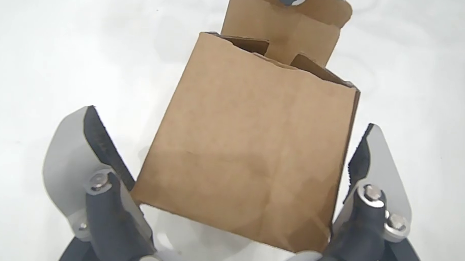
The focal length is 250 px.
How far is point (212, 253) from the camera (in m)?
0.156
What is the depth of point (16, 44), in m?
0.189
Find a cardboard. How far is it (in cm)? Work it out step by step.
Position in the image: (247, 153)
Edges: (167, 108), (343, 164)
Apparent size = √((343 - 167)² + (164 - 108)²) = 185 px
Physical size ≈ 8.1 cm
Depth = focal length · physical size / apparent size = 250 · 8.1 / 185 = 10.9 cm
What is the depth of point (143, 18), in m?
0.218
